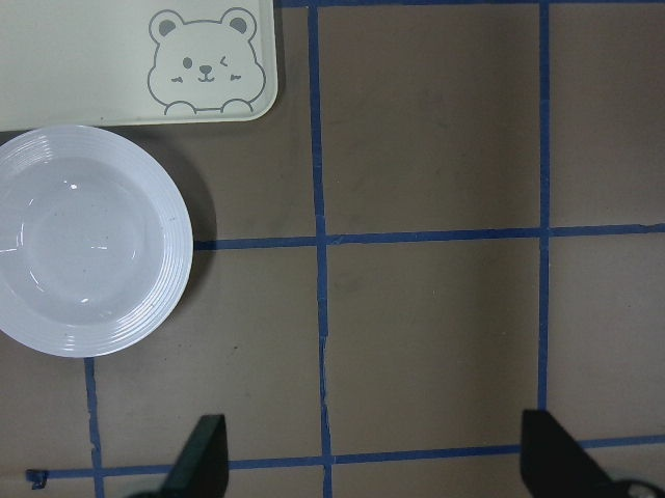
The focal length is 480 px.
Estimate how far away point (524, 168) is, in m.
0.506
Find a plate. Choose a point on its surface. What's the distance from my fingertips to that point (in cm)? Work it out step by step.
Where the fingertips would meet: at (370, 422), depth ≈ 16.0 cm
Plate: at (88, 240), depth ≈ 48.7 cm
Forward = object depth − fingertip depth = 48.7 − 16.0 = 32.7 cm
Right of the fingertips ≈ -26.0 cm
Down from the fingertips ≈ -6.7 cm
Distance = √(forward² + right² + down²) = √(32.7² + (-26.0)² + (-6.7)²) = 42.3 cm
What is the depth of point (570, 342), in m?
0.525
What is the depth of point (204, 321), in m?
0.504
